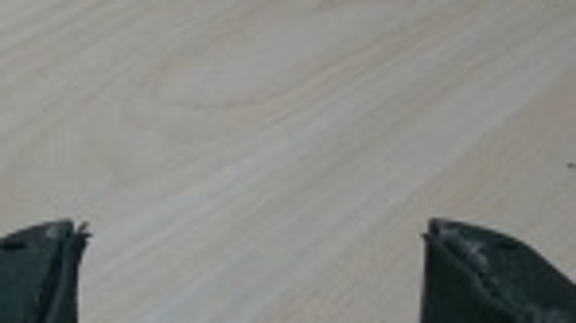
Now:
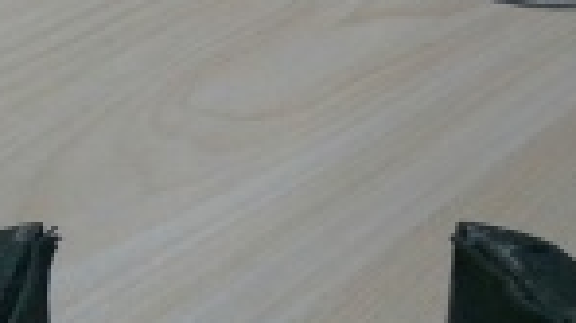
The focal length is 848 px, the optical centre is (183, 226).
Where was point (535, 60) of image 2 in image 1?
[508, 40]
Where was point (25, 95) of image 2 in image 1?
out of view
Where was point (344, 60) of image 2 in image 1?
[316, 46]
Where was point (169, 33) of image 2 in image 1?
[139, 24]
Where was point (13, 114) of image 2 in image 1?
out of view
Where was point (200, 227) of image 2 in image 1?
[173, 218]
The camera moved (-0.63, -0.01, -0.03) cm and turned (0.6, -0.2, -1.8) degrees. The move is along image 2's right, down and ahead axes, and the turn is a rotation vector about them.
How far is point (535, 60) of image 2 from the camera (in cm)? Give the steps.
Match in image 1: (508, 40)
Lens distortion: small
Corrected for the turn = (508, 40) rotated by (-0.6, 0.2, 1.8) degrees = (516, 59)
Parallax in x = 516 - 535 = -19 px
Pixels from centre = 516 - 183 = 333 px
Depth = (focal length * move right - pixels from centre * move ahead) / parallax = (848 * (-0.63) - 333 * (-0.03)) / (-19) = (-534.24 - (-9.99)) / (-19) = -524.25 / (-19) = 27.6 cm
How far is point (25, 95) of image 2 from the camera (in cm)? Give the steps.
Match in image 1: out of view, so can't triangulate
Estimated depth ≈ 24.1 cm
